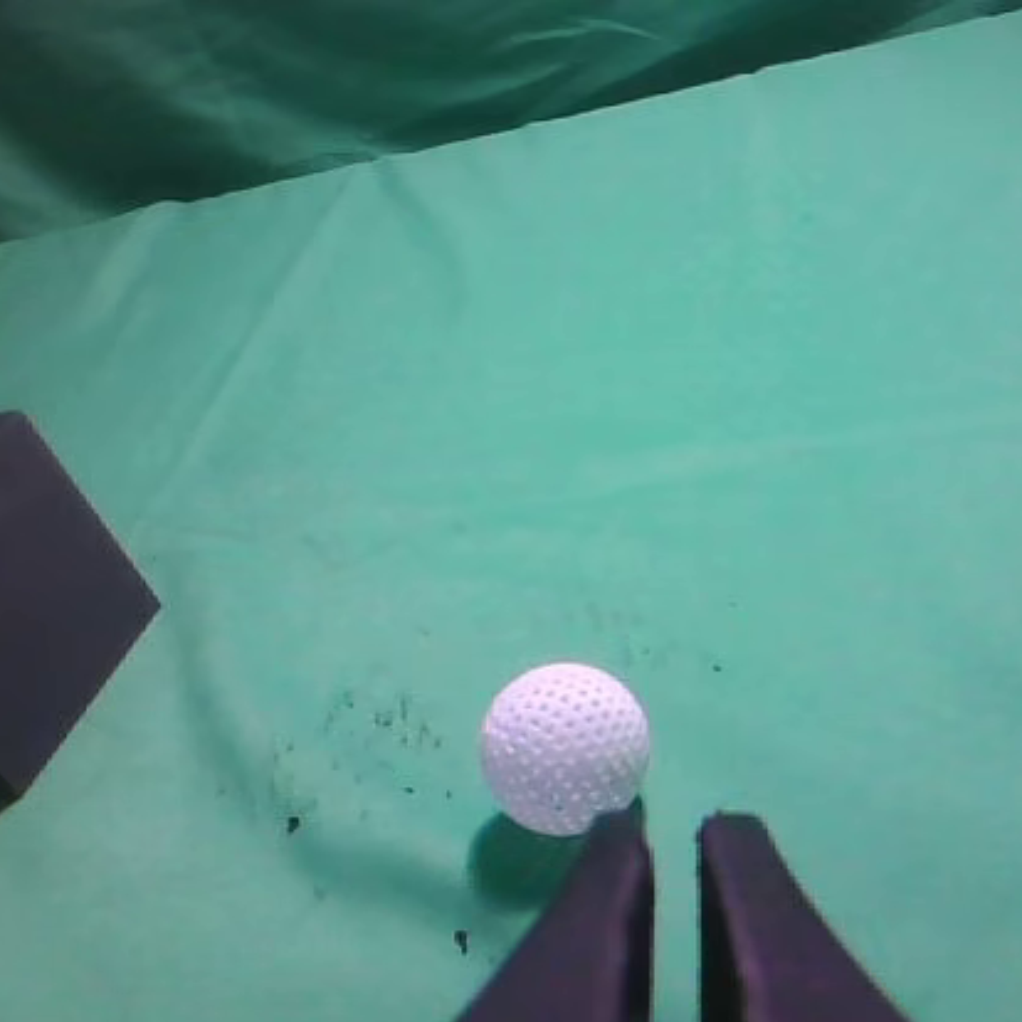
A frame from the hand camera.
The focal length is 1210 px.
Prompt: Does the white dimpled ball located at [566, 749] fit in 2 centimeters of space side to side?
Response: No.

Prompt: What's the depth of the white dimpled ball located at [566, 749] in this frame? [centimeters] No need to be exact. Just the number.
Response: 26

